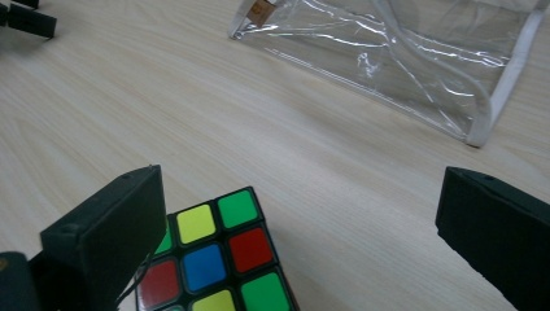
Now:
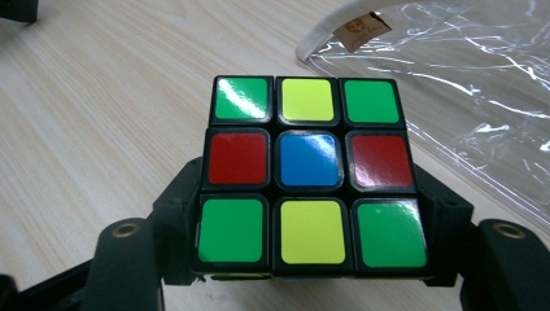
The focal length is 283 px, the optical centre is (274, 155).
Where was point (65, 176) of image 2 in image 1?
[78, 113]
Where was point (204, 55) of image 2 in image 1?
[169, 42]
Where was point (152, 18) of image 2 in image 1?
[134, 28]
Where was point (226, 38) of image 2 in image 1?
[183, 32]
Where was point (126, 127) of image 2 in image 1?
[118, 84]
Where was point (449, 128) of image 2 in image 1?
[320, 59]
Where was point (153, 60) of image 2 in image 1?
[136, 48]
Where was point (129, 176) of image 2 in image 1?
[121, 107]
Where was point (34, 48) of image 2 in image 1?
[52, 52]
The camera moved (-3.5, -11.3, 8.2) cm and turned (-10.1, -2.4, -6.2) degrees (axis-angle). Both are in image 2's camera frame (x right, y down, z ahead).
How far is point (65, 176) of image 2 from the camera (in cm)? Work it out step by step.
Same point in image 1: (78, 113)
Lens distortion: small
With the camera's turn undone = (78, 113) rotated by (10.1, 2.4, 6.2) degrees = (94, 41)
Parallax in y = 41 - 176 = -135 px
Pixels from centre = 41 - 155 = -114 px
Depth = (focal length * move down - pixels from centre * move ahead) / parallax = (283 * (-11.3) - (-114) * 8.2) / (-135) = (-3197.9 - (-934.8)) / (-135) = -2263.1 / (-135) = 16.8 cm
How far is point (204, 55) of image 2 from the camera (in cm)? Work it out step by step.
Same point in image 1: (169, 42)
Lens distortion: small
With the camera's turn undone = (169, 42) rotated by (10.1, 2.4, 6.2) degrees = (190, -30)
Parallax in y = -30 - 55 = -85 px
Pixels from centre = -30 - 155 = -185 px
Depth = (focal length * move down - pixels from centre * move ahead) / parallax = (283 * (-11.3) - (-185) * 8.2) / (-85) = (-3197.9 - (-1517)) / (-85) = -1680.9 / (-85) = 19.8 cm
